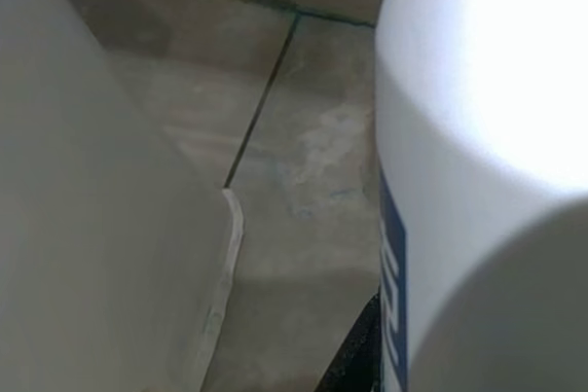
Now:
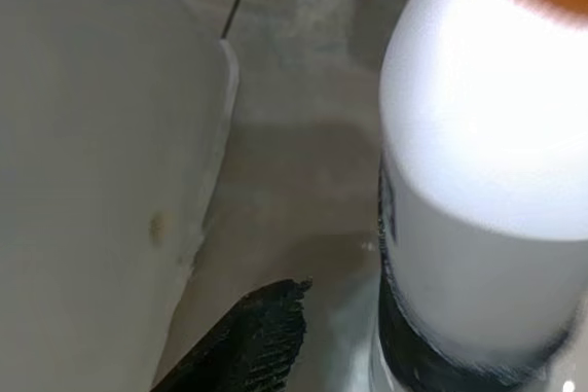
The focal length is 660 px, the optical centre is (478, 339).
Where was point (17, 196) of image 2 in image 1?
out of view
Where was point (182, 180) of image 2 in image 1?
[174, 351]
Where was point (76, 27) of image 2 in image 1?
[44, 188]
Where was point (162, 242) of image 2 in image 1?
out of view
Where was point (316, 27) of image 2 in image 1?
[327, 172]
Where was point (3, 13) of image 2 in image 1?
out of view
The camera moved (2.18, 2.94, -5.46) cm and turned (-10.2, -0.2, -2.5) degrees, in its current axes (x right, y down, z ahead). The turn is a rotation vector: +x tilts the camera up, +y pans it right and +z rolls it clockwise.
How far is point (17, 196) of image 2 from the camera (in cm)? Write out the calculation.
In image 1: out of view, so can't triangulate
Depth by eye: about 21.4 cm
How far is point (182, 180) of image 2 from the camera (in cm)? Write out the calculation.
In image 1: (174, 351)
Lens distortion: small
Without the rotation = (174, 351) rotated by (10.2, 0.2, 2.5) degrees = (175, 219)
Disparity in y = 219 - 180 = 39 px
Pixels from centre = 219 - 339 = -120 px
Depth = (focal length * move down - pixels from centre * move ahead) / disparity = (660 * 2.94 - (-120) * (-5.46)) / 39 = (1940.4 - 655.2) / 39 = 1285.2 / 39 = 33.0 cm
